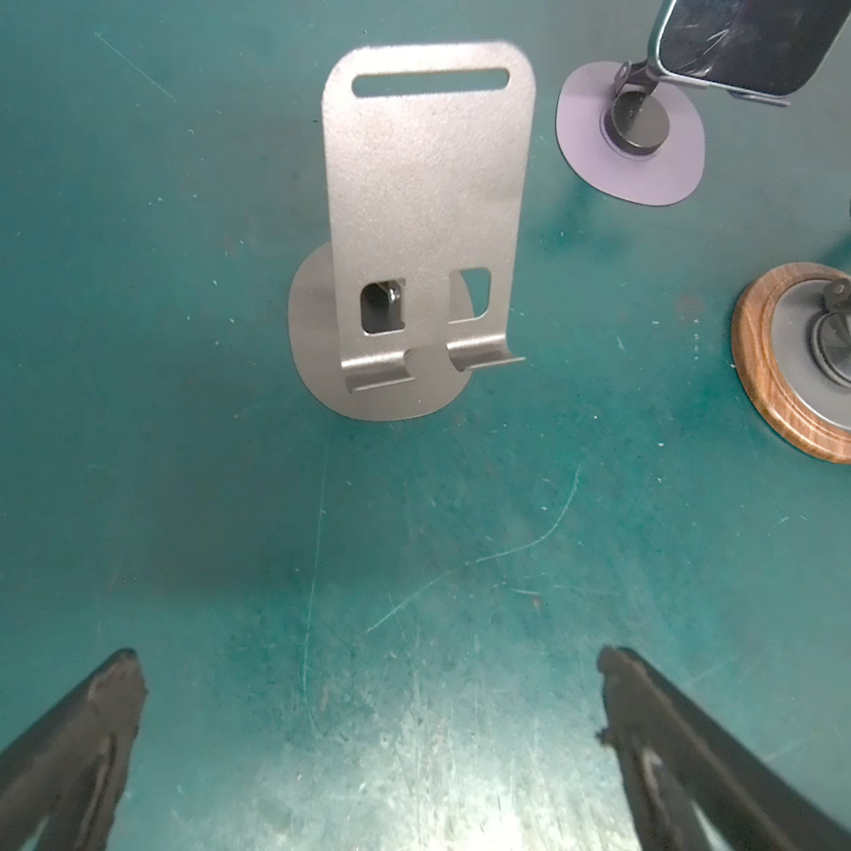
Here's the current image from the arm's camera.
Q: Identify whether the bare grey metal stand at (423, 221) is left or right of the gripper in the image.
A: right
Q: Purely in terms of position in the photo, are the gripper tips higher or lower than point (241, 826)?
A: higher
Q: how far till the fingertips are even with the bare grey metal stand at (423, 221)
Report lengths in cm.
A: 8.4
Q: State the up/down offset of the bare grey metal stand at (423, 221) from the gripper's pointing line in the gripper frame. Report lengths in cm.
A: 7.2 up
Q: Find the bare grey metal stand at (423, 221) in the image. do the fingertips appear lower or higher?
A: lower
